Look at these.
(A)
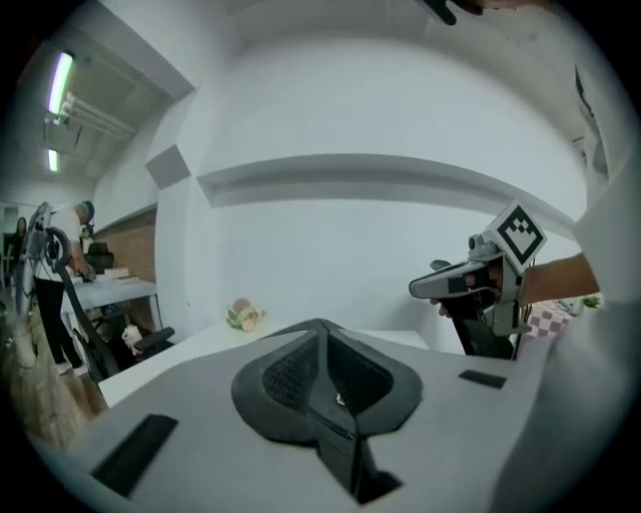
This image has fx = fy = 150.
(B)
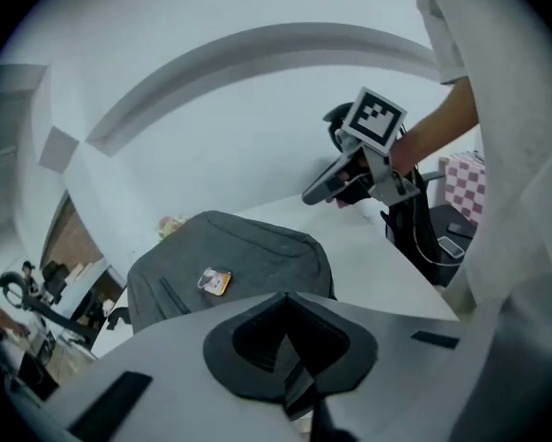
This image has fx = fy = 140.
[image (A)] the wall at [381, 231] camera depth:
712 millimeters
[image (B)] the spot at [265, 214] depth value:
505 millimeters
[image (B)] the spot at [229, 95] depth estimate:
529 millimeters
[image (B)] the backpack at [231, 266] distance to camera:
258 millimeters
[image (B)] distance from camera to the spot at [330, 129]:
387 millimeters
